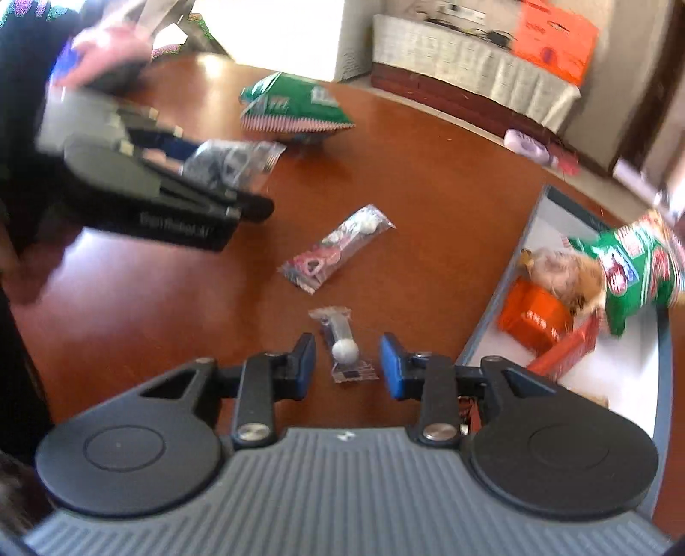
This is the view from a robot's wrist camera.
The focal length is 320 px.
Operator: Check: the small lollipop packet at pixel (344, 349) nearer than 12cm to camera? Reply YES or NO.
Robot: NO
Operator: How far are the small lollipop packet at pixel (344, 349) and the spot at pixel (403, 357) from each other?
Robot: approximately 6cm
Operator: Give me the range from the camera to the spot at pixel (140, 295).
Robot: approximately 19cm
